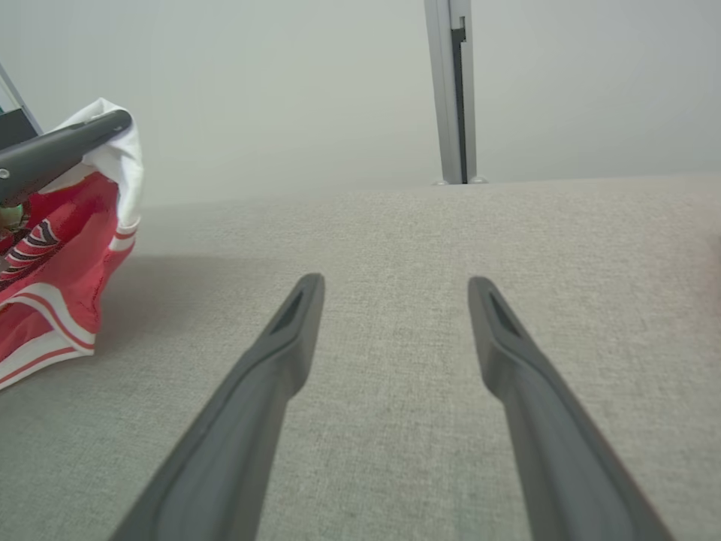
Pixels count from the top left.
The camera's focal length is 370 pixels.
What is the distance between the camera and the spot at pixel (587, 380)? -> Maybe 16.3 centimetres.
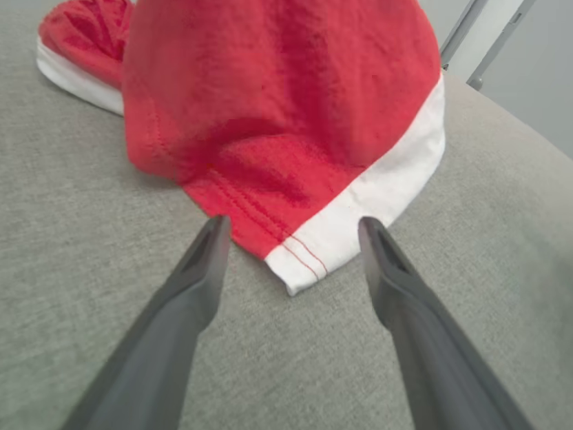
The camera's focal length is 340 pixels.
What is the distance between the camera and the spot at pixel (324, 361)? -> Maybe 12.5 centimetres.
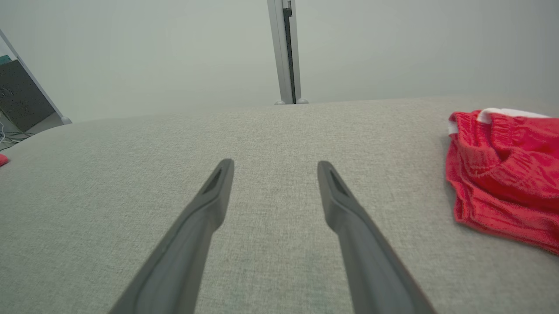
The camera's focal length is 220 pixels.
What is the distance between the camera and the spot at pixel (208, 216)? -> Maybe 7.8 centimetres.
